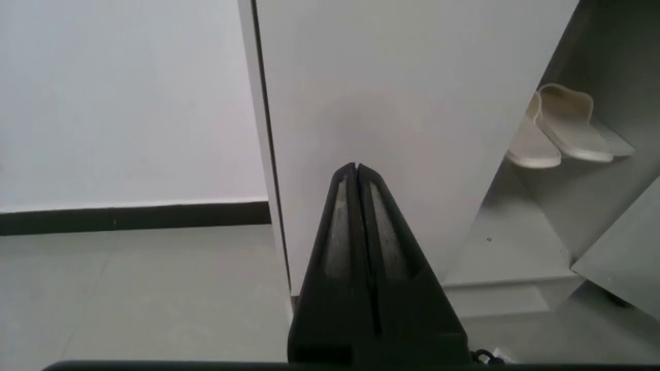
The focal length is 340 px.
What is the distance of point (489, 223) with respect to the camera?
2.057 ft

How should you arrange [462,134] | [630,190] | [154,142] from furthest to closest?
[154,142] > [630,190] > [462,134]

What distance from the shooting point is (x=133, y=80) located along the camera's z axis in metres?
0.543

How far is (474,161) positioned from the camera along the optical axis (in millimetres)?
350

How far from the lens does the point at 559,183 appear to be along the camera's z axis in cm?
60.1

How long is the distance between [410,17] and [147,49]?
438mm

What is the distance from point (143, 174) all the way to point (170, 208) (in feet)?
0.314

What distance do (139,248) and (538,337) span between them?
32.46 inches

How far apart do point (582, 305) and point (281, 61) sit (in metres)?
0.759

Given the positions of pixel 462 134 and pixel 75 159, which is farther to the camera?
pixel 75 159

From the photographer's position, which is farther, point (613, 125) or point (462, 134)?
point (613, 125)

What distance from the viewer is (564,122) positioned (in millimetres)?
474

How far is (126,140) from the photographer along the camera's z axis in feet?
2.037

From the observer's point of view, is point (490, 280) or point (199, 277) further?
point (199, 277)

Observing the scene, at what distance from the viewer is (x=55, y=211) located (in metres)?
0.721

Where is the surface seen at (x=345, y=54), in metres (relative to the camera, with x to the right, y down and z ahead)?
(0.013, -0.101, 0.253)

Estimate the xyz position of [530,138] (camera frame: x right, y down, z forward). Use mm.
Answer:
(266, -67, 444)

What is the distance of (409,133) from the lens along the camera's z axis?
314 millimetres

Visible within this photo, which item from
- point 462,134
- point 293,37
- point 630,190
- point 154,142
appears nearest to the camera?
point 293,37

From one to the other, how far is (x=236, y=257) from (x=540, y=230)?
602 millimetres

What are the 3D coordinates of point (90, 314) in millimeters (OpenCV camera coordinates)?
(-453, 239, 637)

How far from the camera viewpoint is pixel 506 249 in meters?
0.589

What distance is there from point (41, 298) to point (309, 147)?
695 millimetres
